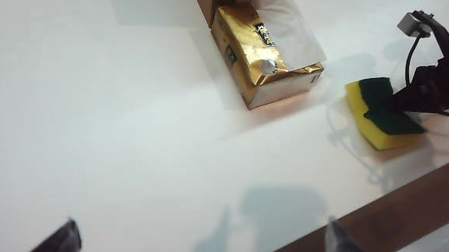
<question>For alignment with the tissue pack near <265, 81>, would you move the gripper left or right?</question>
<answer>right</answer>
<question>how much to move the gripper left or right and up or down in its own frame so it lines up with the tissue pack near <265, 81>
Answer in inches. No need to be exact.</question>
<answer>right 2 inches, down 5 inches</answer>
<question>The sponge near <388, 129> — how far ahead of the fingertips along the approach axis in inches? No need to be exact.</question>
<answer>12 inches</answer>
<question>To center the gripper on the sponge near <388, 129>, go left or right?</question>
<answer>right</answer>
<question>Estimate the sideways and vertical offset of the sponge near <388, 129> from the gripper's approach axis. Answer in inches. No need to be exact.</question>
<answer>right 8 inches, down 7 inches</answer>
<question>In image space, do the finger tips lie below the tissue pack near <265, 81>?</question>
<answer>yes</answer>
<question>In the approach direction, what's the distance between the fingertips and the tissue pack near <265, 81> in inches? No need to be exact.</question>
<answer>13 inches</answer>
